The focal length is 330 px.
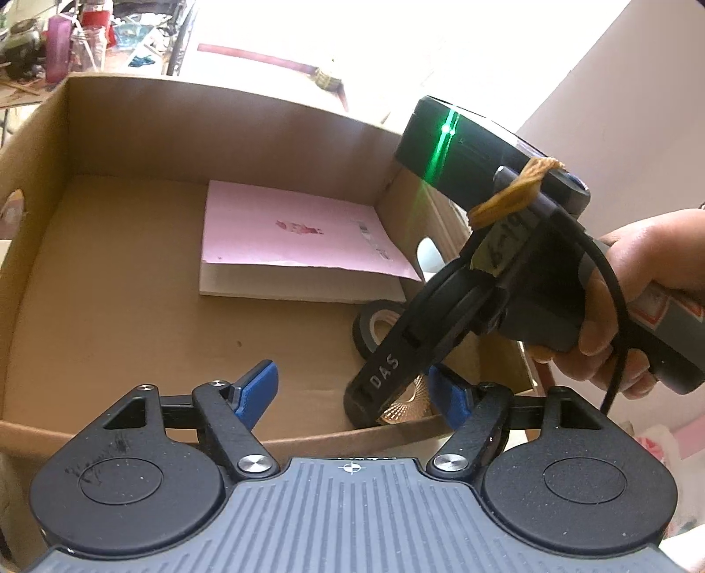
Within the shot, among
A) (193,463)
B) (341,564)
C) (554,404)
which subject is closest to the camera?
(341,564)

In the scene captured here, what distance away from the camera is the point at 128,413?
0.250 ft

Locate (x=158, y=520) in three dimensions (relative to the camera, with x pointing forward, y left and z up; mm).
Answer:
(39, 33, -39)

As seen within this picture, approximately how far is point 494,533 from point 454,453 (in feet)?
0.085

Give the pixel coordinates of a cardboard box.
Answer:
[132, 146]

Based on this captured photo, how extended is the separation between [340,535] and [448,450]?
0.113 ft

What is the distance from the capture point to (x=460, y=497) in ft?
0.168

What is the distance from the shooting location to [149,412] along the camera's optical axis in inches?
2.94

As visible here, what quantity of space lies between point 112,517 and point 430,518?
56mm

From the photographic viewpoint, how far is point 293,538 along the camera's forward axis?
0.041 metres

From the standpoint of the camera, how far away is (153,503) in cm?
4.3

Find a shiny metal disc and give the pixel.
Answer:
(403, 407)

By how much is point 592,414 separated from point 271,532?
0.087 meters

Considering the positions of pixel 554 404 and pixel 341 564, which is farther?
pixel 554 404

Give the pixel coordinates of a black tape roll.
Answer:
(368,328)

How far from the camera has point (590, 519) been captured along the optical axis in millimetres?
36

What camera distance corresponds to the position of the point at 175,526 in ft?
0.127

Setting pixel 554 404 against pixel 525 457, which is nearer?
pixel 525 457

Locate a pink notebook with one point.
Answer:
(291, 229)

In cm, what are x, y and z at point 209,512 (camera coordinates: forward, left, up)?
(4.5, 2.5, -3.9)

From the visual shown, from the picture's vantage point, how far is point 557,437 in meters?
0.064
